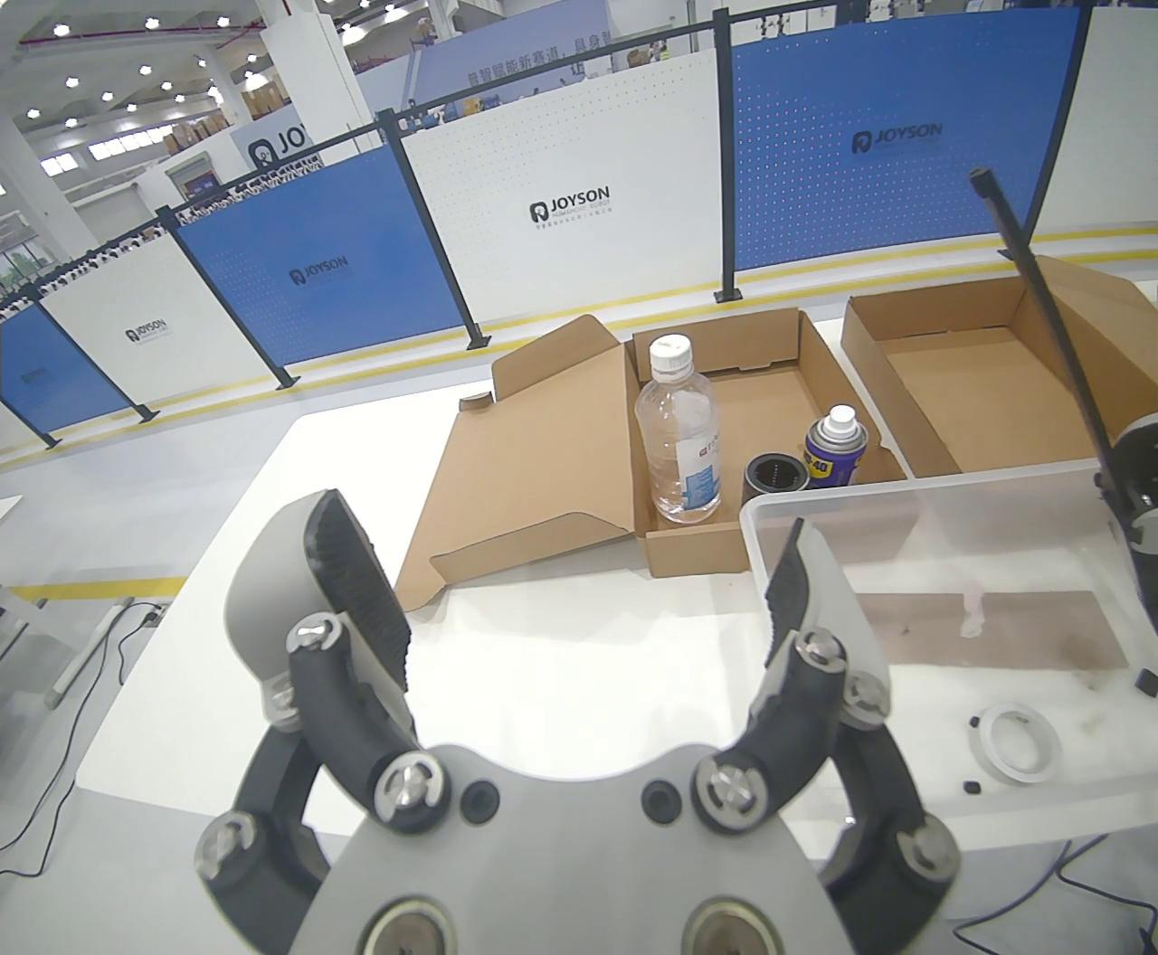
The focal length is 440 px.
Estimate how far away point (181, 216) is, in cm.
231.8
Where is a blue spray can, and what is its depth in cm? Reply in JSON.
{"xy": [835, 448], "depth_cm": 33.1}
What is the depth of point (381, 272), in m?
2.460
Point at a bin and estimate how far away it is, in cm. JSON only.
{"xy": [769, 515], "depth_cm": 30.9}
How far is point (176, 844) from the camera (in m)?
0.338
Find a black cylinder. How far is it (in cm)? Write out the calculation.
Location: (773, 478)
Edge pixels: (744, 480), (805, 466)
Size in the image = sqrt((805 - 744)^2 + (480 - 466)^2) = 63 px
True size: about 5.3 cm
Distance from the camera = focal length * true size / size in the image = 440 * 5.3 / 63 = 37.0 cm
